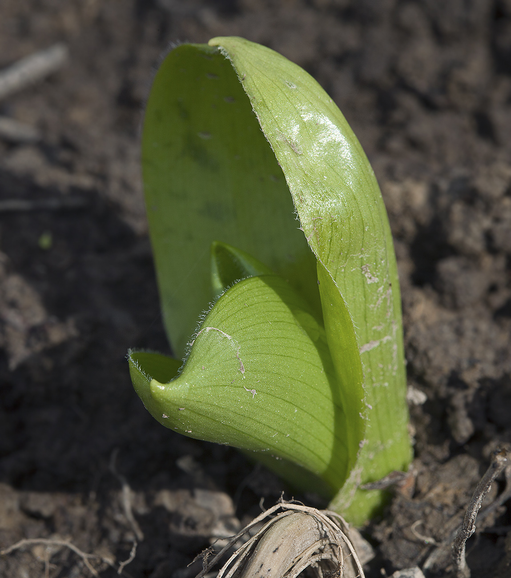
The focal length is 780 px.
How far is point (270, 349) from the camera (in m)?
0.11
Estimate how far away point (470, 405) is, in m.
0.14
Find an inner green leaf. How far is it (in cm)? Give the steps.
Position in the image: (258, 382)
Endpoints: (198, 333), (348, 456)
Apparent size = √((348 − 198)² + (456 − 333)²) = 194 px
Real size ≈ 2.7 cm
Distance = focal length × real size ÷ apparent size = 780 × 2.7 ÷ 194 = 10.9 cm
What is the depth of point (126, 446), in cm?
15.0
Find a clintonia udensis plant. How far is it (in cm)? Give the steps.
Position in the image: (271, 276)
Endpoints: (212, 40), (347, 519)
Apparent size = √((347 − 212)² + (519 − 40)²) = 498 px
Real size ≈ 7.6 cm
Distance = focal length × real size ÷ apparent size = 780 × 7.6 ÷ 498 = 11.9 cm
